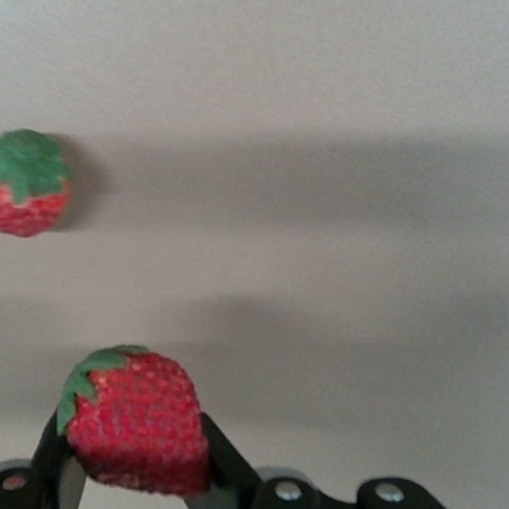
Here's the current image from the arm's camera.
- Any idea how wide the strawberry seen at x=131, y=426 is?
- 3.5 cm.
